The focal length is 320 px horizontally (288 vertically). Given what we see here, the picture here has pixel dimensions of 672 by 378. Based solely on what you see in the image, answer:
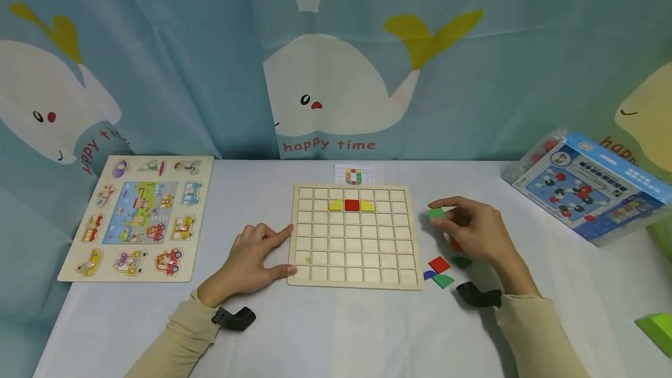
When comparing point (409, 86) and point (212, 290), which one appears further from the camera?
point (409, 86)

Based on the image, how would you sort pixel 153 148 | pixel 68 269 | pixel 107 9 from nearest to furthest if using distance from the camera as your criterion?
pixel 107 9
pixel 68 269
pixel 153 148

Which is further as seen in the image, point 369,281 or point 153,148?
point 153,148

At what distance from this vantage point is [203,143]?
61.2cm

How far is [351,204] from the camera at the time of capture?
613 mm

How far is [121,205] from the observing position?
56.7cm

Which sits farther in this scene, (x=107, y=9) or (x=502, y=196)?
(x=502, y=196)

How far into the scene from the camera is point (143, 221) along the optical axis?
0.551 meters

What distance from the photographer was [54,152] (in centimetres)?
48.8

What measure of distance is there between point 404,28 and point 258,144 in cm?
37.1

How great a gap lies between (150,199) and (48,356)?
313 millimetres

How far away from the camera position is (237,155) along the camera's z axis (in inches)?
27.21

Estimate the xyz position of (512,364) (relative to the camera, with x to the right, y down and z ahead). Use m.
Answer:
(0.245, 0.273, 0.461)

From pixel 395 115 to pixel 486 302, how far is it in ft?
1.159

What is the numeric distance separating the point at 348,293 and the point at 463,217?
23.0 centimetres

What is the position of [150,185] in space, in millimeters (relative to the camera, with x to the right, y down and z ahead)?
(-371, -10, 602)

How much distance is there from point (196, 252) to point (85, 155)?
1.108 feet

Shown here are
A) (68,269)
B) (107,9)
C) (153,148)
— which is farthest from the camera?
(153,148)

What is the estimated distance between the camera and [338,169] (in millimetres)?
670

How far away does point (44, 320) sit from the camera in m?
0.459

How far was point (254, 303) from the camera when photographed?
0.484 metres

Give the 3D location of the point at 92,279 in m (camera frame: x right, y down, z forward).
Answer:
(-0.407, 0.168, 0.478)

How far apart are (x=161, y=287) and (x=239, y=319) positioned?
15.0cm
